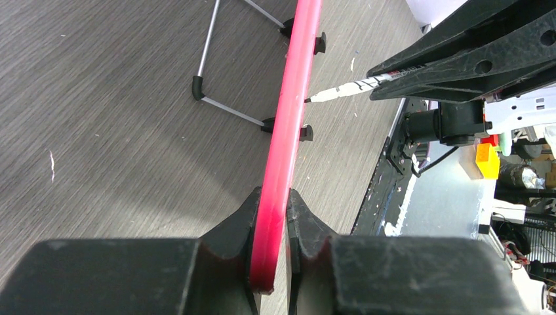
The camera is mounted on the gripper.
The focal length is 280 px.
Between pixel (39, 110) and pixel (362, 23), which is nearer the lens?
Pixel (39, 110).

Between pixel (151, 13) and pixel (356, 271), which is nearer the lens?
Pixel (356, 271).

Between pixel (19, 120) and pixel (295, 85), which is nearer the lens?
Pixel (295, 85).

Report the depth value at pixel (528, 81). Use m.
0.189 meters.

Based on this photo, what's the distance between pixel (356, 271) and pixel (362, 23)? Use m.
0.578 meters.

